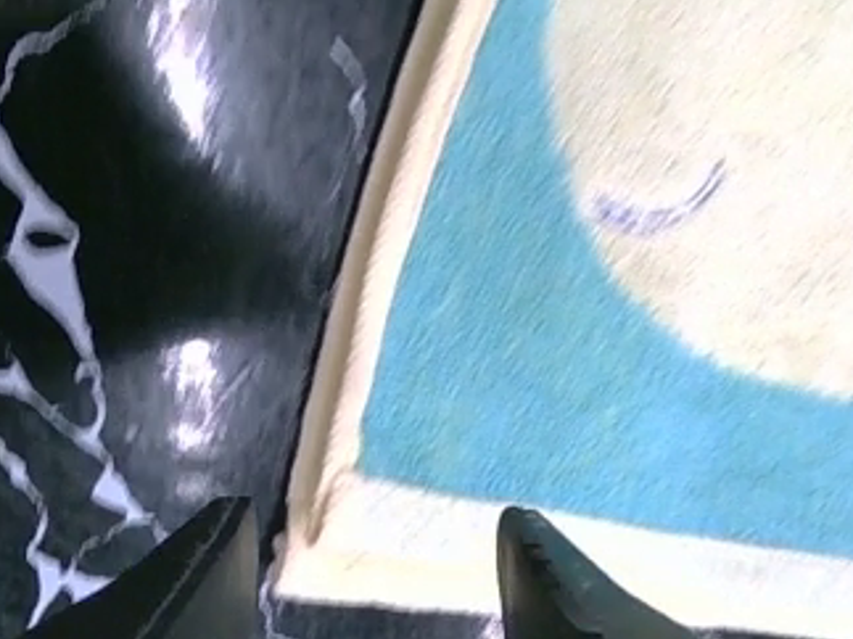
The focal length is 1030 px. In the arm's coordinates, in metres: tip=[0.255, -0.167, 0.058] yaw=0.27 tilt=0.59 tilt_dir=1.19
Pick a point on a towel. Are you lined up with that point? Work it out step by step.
Towel: at (788, 257)
Spot straight below the gripper: (277, 404)
Error right in the image: about 0.110 m
Error up in the image: about 0.020 m
Image right, in the arm's axes = (cos(yaw), sin(yaw)) = (cos(0.27), sin(0.27)) = (0.964, 0.267)
Image up, in the arm's axes = (-sin(yaw), cos(yaw)) = (-0.267, 0.964)
Move = error right * image right + error up * image up = 0.110 * (0.964, 0.267) + 0.020 * (-0.267, 0.964) = (0.101, 0.049) m
New position = tip + move = (0.255, -0.167) + (0.101, 0.049) = (0.356, -0.118) m
Length of the move = sqrt(0.101^2 + 0.049^2) = 0.112 m
Lined up (within 0.02 m)? 0.112 >= 0.02, so no
